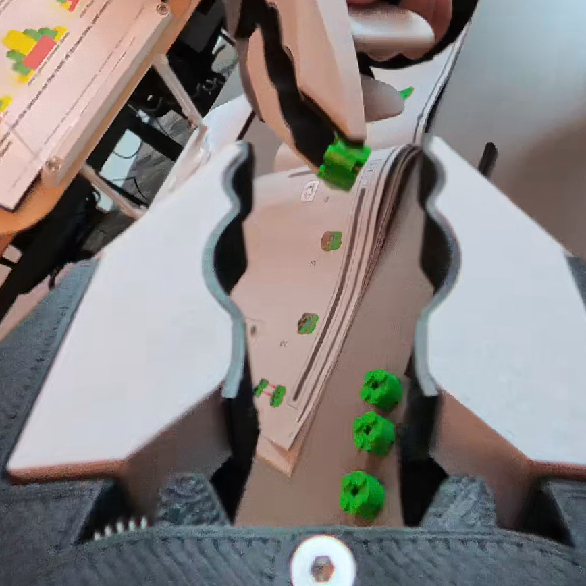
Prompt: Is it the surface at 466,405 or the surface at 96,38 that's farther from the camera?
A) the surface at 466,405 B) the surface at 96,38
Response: B

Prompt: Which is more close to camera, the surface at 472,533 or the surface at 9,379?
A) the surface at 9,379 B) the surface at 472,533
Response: B

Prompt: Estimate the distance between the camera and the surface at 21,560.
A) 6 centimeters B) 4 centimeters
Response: A

